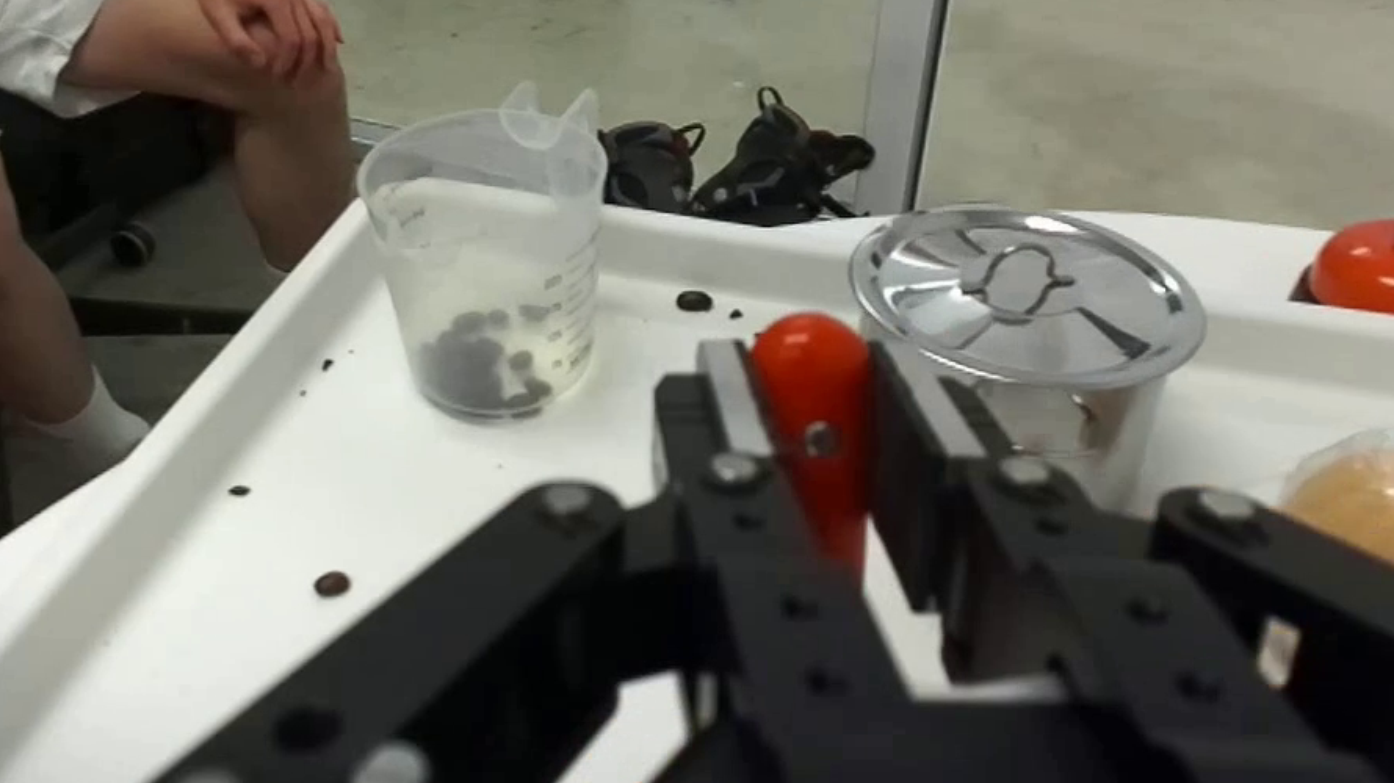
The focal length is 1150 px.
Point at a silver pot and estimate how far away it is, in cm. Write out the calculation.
Position in the image: (1034, 301)
Opposite edges: (895, 219), (1157, 400)
Size in the image = sqrt((1157 - 895)^2 + (400 - 219)^2) = 318 px
Physical size ≈ 9.8 cm
Depth = focal length * physical size / size in the image = 1150 * 9.8 / 318 = 35.4 cm
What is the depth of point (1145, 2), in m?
2.564
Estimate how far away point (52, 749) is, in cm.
29.9
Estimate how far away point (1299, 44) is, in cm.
237.5
